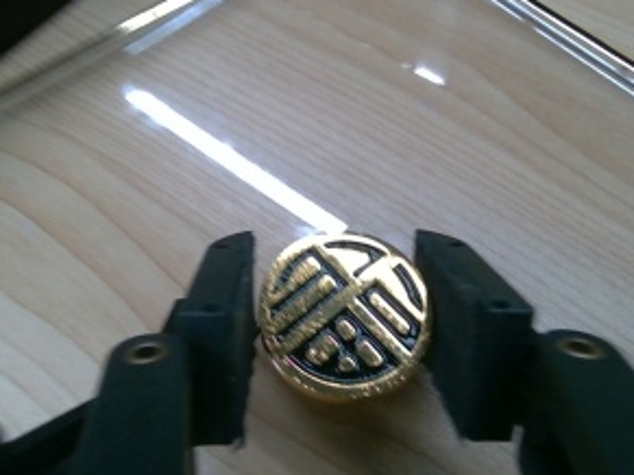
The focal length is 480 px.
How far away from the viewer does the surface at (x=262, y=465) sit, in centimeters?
10.4 centimeters
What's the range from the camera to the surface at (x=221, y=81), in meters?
0.153 meters
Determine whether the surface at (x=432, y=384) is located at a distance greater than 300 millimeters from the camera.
no
